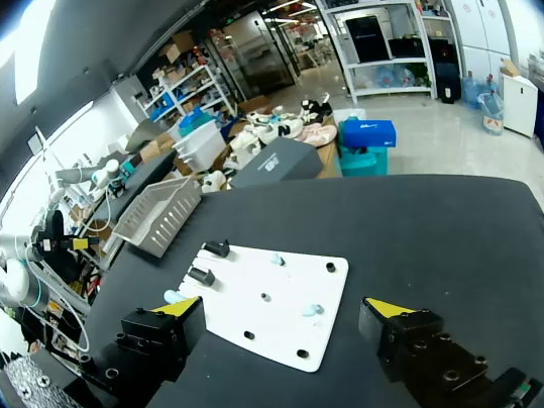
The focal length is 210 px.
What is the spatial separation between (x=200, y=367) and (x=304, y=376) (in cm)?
16.5

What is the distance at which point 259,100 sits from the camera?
109.87 inches

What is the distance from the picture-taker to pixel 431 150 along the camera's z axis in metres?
1.388

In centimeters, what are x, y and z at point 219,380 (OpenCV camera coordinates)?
(-7.9, 24.4, 21.6)

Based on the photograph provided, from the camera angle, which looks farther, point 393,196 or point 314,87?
point 314,87

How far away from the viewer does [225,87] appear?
10.291ft

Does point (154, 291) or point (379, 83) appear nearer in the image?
point (154, 291)

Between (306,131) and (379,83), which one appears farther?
(379,83)

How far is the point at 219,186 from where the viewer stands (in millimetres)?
1120

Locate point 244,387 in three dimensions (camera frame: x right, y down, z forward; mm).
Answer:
(-40, 236, 199)

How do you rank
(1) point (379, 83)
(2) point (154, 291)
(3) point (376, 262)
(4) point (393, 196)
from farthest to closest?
(1) point (379, 83)
(2) point (154, 291)
(4) point (393, 196)
(3) point (376, 262)

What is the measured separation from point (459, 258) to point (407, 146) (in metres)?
1.736

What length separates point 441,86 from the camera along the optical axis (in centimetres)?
174.7

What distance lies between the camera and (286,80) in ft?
15.907

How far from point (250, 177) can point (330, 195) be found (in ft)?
1.558

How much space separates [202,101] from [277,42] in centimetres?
264.3

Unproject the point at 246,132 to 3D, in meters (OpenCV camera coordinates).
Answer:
(-0.182, -0.509, 1.455)

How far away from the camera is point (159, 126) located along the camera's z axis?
12.878ft

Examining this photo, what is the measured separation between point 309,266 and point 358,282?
0.247ft

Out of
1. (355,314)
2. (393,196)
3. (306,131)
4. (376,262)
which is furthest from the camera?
(306,131)

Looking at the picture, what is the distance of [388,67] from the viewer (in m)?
2.110

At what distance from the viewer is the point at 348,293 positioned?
24.3cm

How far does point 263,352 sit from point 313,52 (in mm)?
6662
